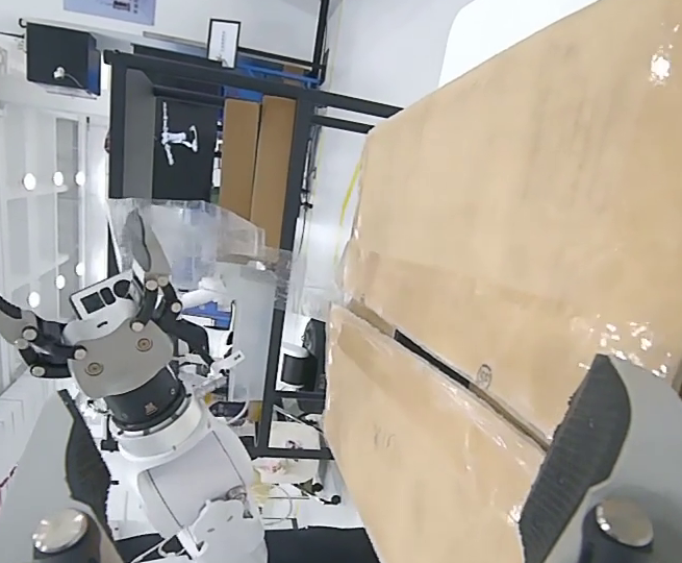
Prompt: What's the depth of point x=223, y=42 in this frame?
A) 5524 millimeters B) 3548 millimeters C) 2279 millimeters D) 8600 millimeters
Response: B

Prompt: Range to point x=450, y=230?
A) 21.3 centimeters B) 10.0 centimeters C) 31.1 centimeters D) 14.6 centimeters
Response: A

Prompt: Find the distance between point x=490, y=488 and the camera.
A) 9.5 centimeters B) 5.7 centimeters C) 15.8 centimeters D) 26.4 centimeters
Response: C

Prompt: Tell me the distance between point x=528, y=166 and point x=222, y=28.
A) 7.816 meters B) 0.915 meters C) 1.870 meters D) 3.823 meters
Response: D

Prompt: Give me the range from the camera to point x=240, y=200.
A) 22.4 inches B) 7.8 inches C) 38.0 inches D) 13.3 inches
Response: C

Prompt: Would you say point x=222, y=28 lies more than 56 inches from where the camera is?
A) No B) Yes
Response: B

